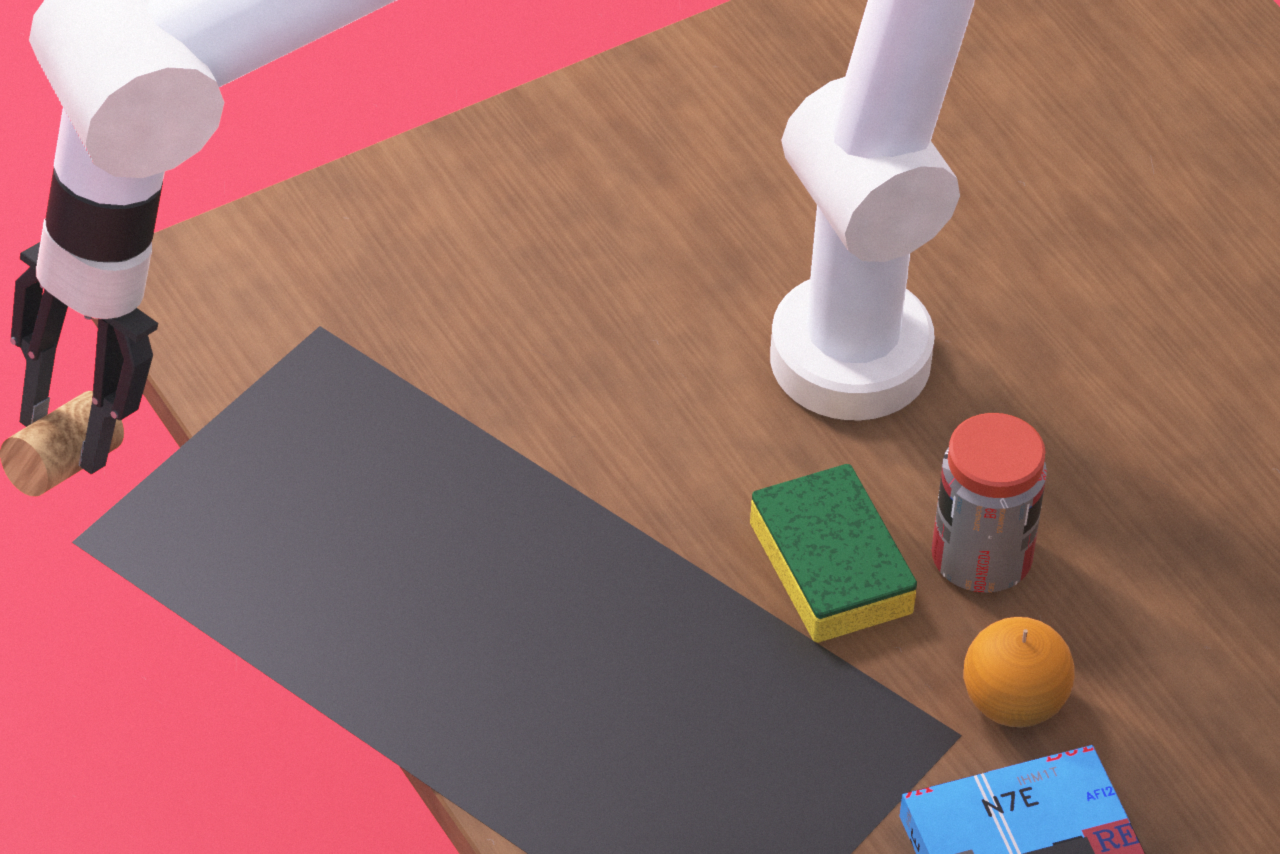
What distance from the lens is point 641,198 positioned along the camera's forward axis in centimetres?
299.1

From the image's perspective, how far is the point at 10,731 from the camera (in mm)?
3527

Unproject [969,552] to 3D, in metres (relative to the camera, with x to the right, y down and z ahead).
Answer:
(0.205, 0.078, 2.747)

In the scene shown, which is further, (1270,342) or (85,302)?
(1270,342)

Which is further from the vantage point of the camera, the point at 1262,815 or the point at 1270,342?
the point at 1270,342

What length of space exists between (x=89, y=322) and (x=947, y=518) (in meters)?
1.27

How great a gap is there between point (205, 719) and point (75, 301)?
42.70 inches

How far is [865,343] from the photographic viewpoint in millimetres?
2841

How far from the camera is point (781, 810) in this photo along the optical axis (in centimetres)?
266.8

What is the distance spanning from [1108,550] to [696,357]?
0.30m

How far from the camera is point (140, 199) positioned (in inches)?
96.70

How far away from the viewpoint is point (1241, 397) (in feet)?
9.49

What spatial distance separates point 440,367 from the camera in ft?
9.47

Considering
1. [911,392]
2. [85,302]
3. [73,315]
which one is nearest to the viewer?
[85,302]

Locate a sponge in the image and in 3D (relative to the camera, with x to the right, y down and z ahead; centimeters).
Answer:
[833, 552], at (12.1, 7.8, 275.8)

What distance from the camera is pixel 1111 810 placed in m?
2.65

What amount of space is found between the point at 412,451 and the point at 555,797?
0.938ft

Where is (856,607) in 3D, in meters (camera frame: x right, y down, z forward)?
(0.134, 0.112, 2.736)
